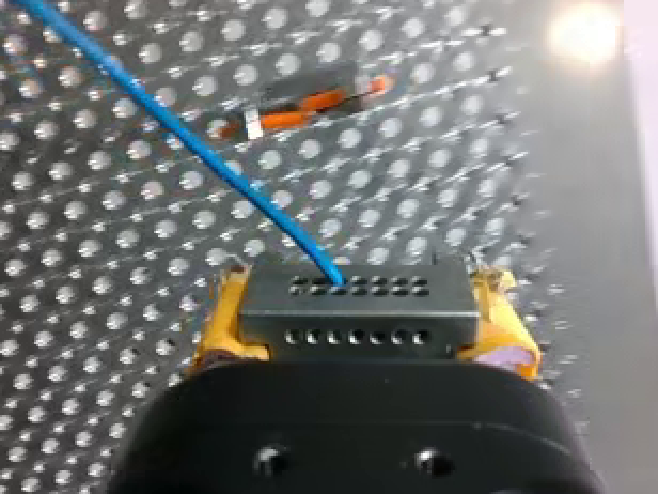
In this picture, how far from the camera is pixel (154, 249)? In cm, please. Around 32.9 cm
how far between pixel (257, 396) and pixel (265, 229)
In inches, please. Around 9.6 in
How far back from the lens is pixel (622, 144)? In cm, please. Around 30.4 cm
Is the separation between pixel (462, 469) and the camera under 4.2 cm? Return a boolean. False
